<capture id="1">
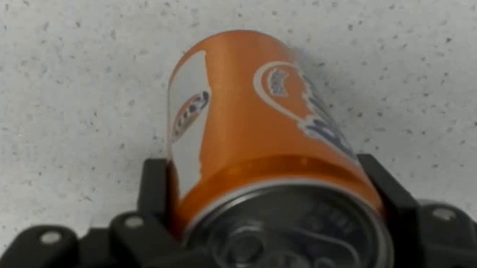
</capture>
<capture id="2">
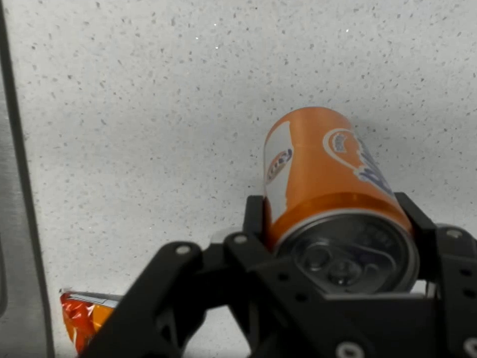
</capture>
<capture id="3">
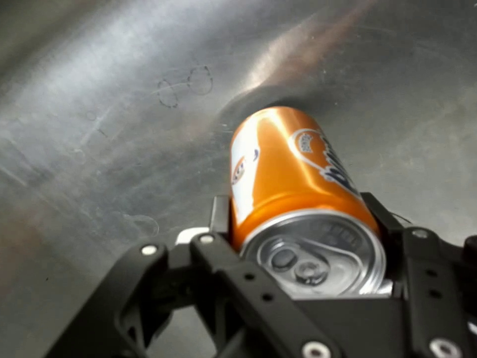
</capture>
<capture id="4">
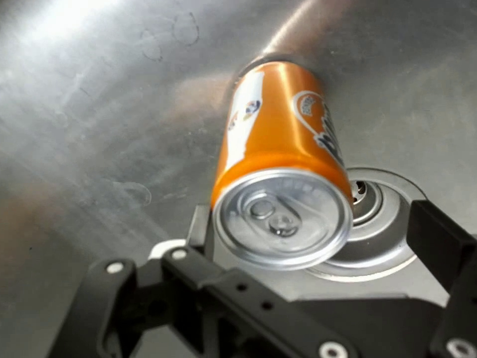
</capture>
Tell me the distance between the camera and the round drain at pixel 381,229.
30.3 cm
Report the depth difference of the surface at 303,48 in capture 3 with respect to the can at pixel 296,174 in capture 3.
6.2 cm
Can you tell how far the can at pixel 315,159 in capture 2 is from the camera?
15.1 cm
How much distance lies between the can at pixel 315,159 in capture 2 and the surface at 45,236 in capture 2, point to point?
27.4 cm
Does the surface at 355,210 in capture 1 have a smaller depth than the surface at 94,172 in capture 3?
Yes
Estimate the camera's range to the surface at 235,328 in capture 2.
39.1 cm
